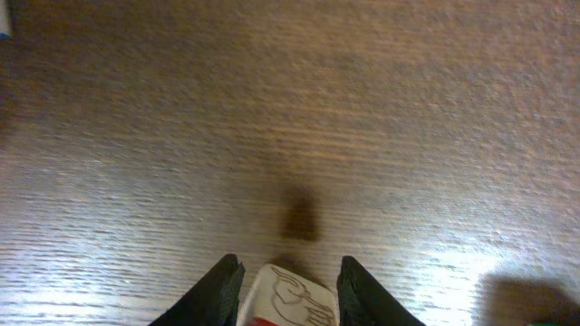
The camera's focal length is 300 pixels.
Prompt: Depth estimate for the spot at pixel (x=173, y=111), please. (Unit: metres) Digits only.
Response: 0.105

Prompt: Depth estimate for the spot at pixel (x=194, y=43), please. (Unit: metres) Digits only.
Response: 0.101

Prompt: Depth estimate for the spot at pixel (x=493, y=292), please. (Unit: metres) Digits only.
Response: 0.110

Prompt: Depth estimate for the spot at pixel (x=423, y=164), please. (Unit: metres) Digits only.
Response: 0.103

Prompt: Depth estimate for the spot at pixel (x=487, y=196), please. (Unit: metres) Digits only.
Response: 0.104

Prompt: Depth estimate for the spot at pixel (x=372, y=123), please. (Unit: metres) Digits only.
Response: 0.102

